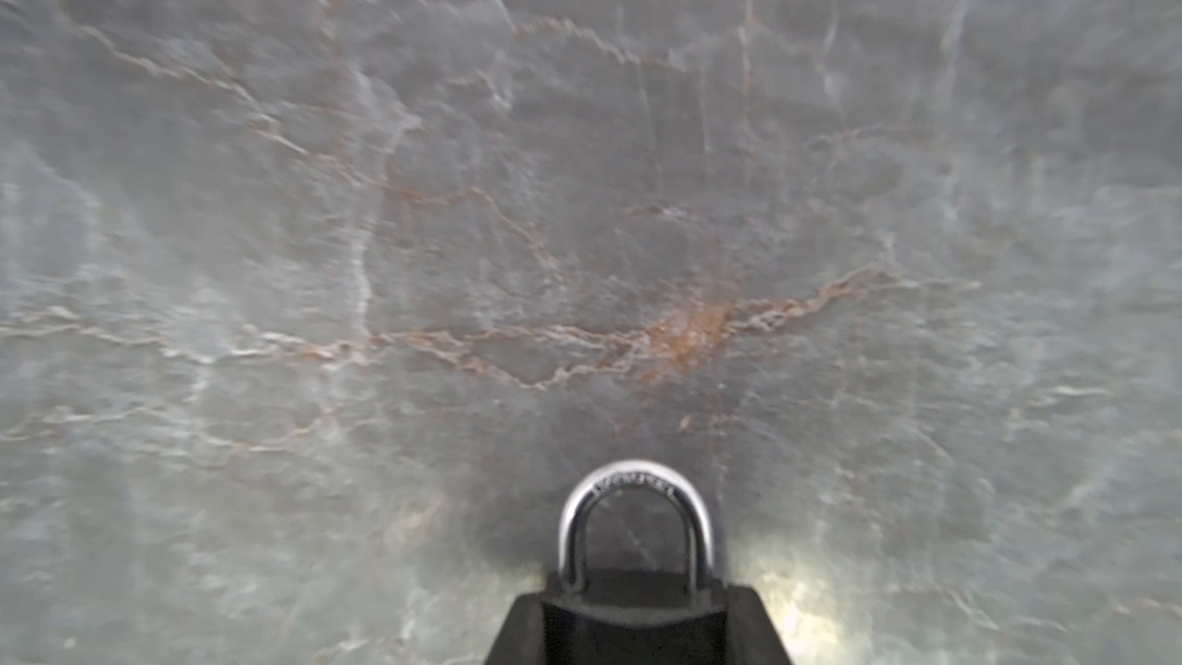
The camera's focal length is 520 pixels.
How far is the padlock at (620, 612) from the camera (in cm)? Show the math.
Physical size: about 2.9 cm
Opposite edges: (545, 612), (724, 612)
Size in pixels = 724 - 545 = 179 px
Distance = focal length * physical size / size in pixels = 520 * 2.9 / 179 = 8.4 cm
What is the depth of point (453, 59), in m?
0.093
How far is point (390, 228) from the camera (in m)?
0.098
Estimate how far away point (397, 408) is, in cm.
10.3
